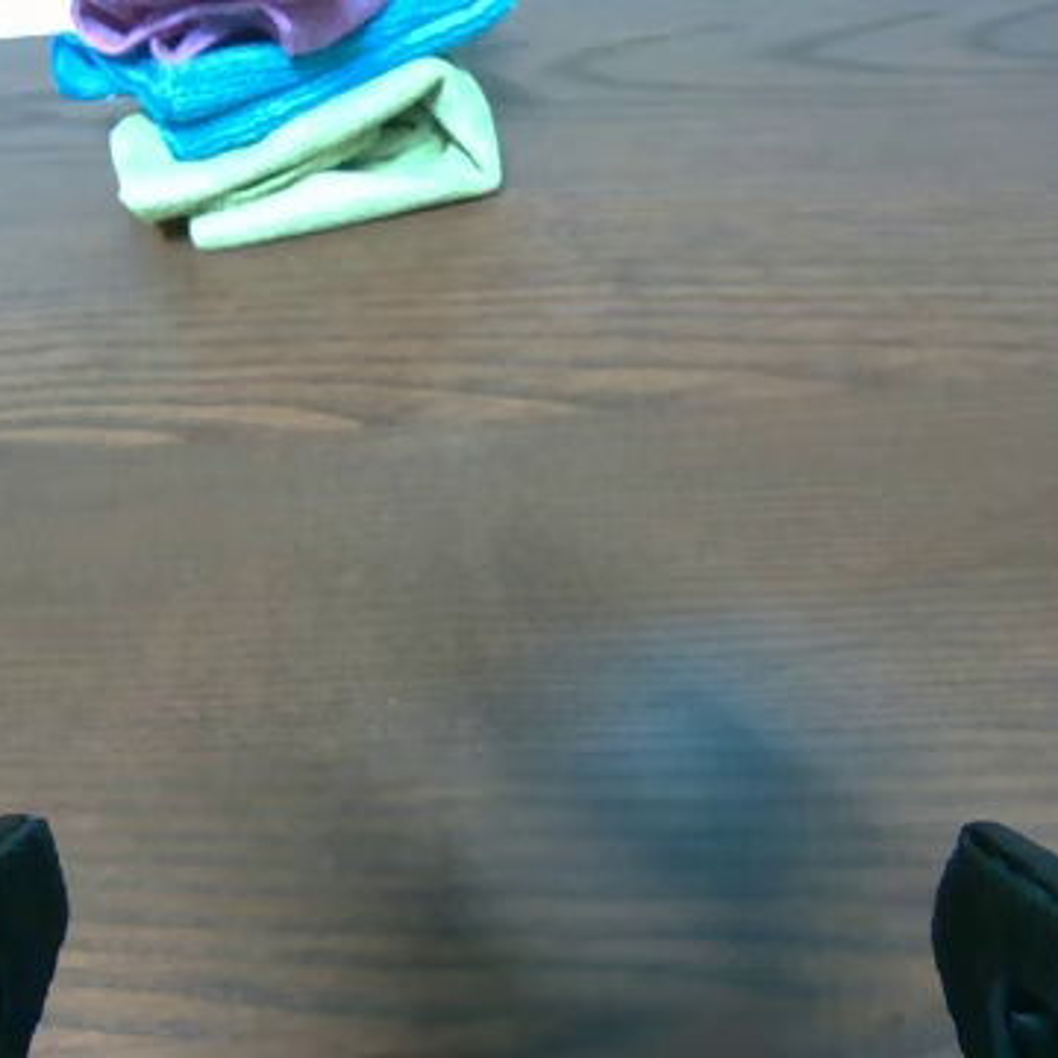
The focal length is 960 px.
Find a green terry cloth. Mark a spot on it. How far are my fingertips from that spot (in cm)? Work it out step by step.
Where the fingertips would meet: at (478, 868), depth ≈ 9.5 cm
Green terry cloth: at (386, 151), depth ≈ 39.1 cm
Ahead = object depth − fingertip depth = 39.1 − 9.5 = 29.6 cm
Right of the fingertips ≈ -4.1 cm
Down from the fingertips ≈ -19.0 cm
Distance = √(ahead² + right² + down²) = √(29.6² + (-4.1)² + (-19.0)²) = 35.4 cm
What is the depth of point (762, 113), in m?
0.44
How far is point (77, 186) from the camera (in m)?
0.43
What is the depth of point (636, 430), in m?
0.31
